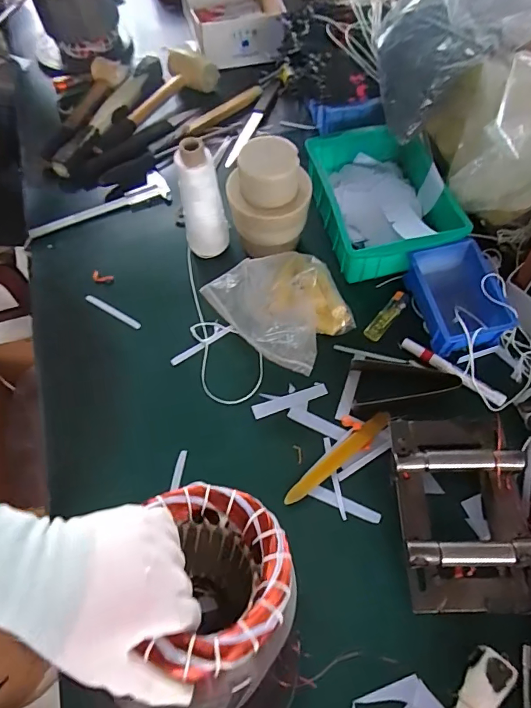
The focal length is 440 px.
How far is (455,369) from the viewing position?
1.857 ft

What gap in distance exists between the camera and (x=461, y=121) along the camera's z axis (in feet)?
2.190

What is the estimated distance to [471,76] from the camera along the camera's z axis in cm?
61.4

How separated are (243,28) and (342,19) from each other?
0.185 meters

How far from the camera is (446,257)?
61.0 cm

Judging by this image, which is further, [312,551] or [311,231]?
[311,231]

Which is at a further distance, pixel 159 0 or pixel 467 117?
pixel 159 0

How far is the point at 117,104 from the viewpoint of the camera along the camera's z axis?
808mm

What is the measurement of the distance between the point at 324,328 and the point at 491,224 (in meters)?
0.288

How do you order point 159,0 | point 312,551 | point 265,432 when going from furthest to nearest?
1. point 159,0
2. point 265,432
3. point 312,551

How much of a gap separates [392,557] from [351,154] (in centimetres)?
58.5

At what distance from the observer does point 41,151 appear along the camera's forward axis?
31.26 inches

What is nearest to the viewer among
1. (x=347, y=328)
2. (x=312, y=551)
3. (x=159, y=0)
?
(x=312, y=551)

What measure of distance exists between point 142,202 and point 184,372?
31.4 centimetres

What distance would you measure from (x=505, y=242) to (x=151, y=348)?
0.517 m

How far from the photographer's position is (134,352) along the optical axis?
614mm

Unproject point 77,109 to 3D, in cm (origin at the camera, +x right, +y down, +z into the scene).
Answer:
(-33.9, -44.0, 82.9)

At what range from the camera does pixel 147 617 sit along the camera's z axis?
10.28 inches

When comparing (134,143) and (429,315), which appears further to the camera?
(134,143)

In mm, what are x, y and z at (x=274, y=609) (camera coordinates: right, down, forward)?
(6, 173, 295)

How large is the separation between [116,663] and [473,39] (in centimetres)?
76.6

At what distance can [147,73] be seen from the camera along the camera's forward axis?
2.781 feet

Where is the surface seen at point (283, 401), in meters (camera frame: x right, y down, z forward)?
(0.024, 0.062, 0.571)
